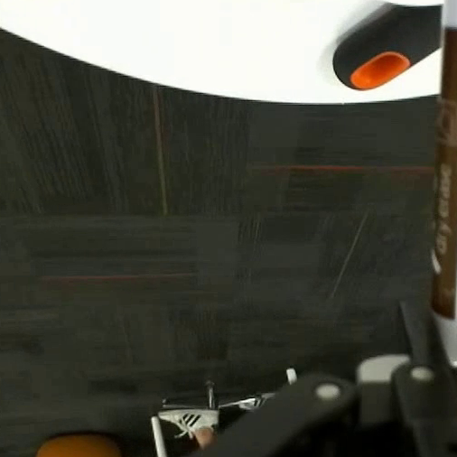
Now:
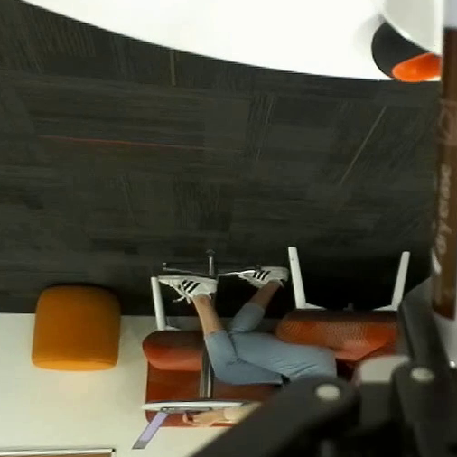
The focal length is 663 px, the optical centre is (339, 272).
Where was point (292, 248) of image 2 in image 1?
[290, 370]
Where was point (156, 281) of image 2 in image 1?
[157, 419]
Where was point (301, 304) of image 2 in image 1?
hidden
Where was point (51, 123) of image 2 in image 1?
[50, 263]
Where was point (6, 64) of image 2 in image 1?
[9, 210]
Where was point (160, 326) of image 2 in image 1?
out of view
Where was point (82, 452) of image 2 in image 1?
out of view
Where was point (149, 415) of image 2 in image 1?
out of view
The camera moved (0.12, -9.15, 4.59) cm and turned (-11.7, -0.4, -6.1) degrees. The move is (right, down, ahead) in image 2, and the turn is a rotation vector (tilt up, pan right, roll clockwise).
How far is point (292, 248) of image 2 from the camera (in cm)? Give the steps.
In image 1: (290, 370)
Lens distortion: small
Corrected for the turn = (290, 370) rotated by (11.7, 0.4, 6.1) degrees = (292, 229)
Shift in y = 229 - 248 = -19 px
Pixels from centre = 229 - 272 = -43 px
Depth = (focal length * move down - pixels from centre * move ahead) / shift = (663 * (-9.15) - (-43) * 4.59) / (-19) = (-6066.45 - (-197.37)) / (-19) = -5869.08 / (-19) = 308.9 cm
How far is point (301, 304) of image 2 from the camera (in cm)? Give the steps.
In image 1: hidden, so can't triangulate
Depth by eye: about 327.5 cm
